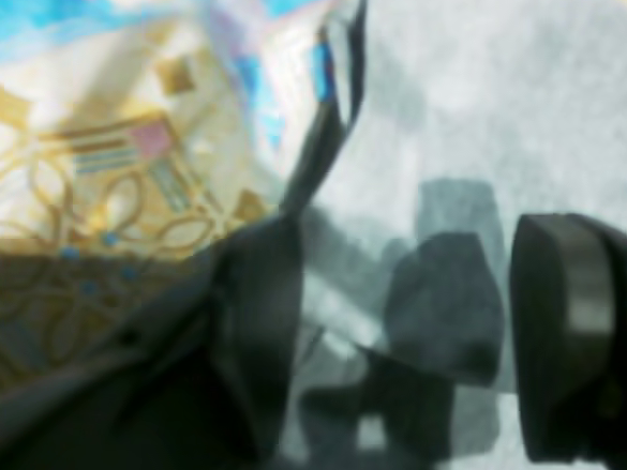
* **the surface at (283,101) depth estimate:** 14.6 cm
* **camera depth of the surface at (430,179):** 13.2 cm
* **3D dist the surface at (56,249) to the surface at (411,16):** 9.6 cm
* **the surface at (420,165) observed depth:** 13.2 cm
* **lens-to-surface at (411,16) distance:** 14.1 cm
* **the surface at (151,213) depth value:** 14.2 cm
